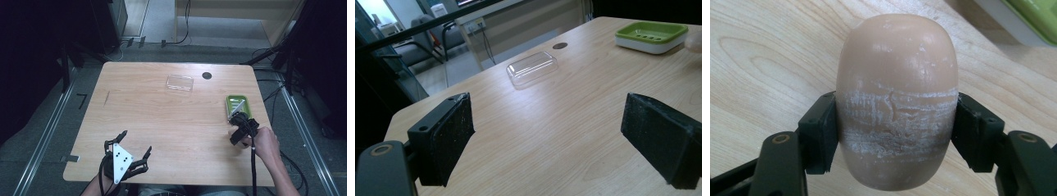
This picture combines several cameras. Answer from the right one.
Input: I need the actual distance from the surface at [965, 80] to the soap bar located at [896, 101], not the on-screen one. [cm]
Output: ~9.3 cm
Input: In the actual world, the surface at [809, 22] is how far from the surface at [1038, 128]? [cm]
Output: ~20.9 cm
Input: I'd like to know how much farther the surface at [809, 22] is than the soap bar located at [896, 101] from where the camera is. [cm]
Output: ~4.8 cm
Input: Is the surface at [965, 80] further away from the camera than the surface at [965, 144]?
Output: Yep
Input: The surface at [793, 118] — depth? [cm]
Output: ~13.8 cm
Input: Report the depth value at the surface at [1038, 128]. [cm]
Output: ~15.9 cm
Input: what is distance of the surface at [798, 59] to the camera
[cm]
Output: ~12.5 cm
